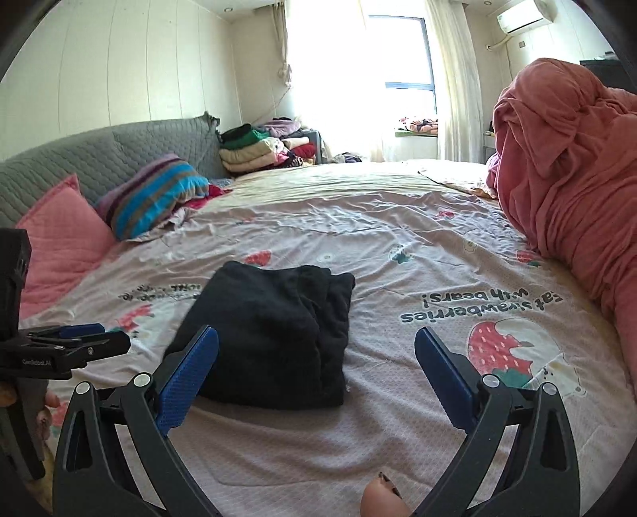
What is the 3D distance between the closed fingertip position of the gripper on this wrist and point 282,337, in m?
0.106

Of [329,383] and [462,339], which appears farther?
[462,339]

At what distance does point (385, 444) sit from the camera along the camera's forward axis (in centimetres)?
14.7

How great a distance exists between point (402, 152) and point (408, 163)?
122.1 cm

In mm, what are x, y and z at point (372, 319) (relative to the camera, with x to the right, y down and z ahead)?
(74, 77, 312)

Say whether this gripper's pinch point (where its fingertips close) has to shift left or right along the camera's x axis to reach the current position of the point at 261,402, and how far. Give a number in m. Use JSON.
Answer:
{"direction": "left", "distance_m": 0.052}

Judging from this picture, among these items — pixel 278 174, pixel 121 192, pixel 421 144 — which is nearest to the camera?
pixel 121 192

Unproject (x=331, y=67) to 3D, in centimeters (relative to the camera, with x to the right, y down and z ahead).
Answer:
(16.6, -222.0, 213.3)

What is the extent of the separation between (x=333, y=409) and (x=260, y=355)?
0.278ft

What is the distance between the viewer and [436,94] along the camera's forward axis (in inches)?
84.84

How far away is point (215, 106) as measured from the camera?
1.998 m

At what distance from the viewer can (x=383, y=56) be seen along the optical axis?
6.965 ft

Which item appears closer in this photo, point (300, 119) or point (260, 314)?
point (260, 314)

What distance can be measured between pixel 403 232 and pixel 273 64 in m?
2.878

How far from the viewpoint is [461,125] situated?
208.7 cm

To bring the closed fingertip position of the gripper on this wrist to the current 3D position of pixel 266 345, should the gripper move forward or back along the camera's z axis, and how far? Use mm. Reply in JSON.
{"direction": "forward", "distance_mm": 92}

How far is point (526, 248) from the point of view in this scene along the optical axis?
0.390 metres

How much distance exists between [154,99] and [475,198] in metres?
2.065

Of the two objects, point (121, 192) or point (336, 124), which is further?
point (336, 124)

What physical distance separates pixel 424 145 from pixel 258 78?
6.957 feet

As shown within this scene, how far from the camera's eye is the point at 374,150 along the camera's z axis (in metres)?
2.523

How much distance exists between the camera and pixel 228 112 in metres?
2.259

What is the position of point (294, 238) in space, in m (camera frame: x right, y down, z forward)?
(-0.050, -0.055, 0.567)

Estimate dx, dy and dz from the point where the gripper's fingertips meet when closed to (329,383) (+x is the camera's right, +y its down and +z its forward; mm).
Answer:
(10, 66, 59)

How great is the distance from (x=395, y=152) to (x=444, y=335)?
2.703 m

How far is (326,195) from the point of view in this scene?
905mm

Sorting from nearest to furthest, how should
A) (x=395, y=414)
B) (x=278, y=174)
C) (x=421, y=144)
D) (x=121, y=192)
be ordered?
(x=395, y=414) → (x=121, y=192) → (x=278, y=174) → (x=421, y=144)
